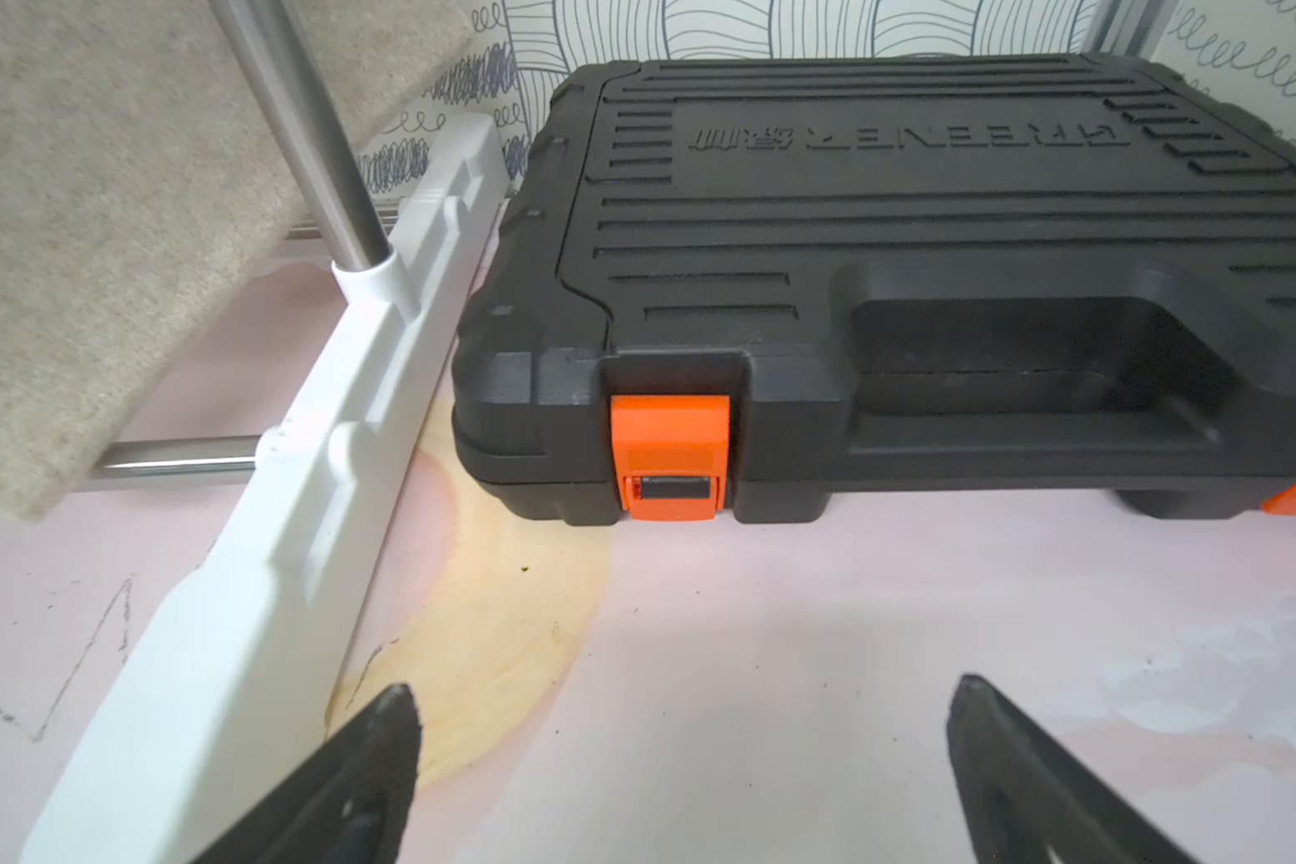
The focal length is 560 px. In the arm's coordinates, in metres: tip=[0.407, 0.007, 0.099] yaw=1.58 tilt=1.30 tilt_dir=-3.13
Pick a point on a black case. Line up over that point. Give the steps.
Black case: pixel (988, 271)
Where the gripper would land: (684, 842)
Offset right in the image ≈ 0.106 m
Offset up in the image ≈ 0.137 m
Image right, in the arm's axes = (cos(yaw), sin(yaw)) = (cos(1.58), sin(1.58)) = (-0.009, 1.000)
Image up, in the arm's axes = (-sin(yaw), cos(yaw)) = (-1.000, -0.009)
Move = offset right × image right + offset up × image up = 0.106 × (-0.009, 1.000) + 0.137 × (-1.000, -0.009) = (-0.138, 0.105) m
Target = tip + move = (0.407, 0.007) + (-0.138, 0.105) = (0.269, 0.112) m
Distance to move = √((-0.138)² + 0.105²) = 0.173 m
Lined up before the move (within 0.02 m)? 0.173 ≥ 0.02, so no
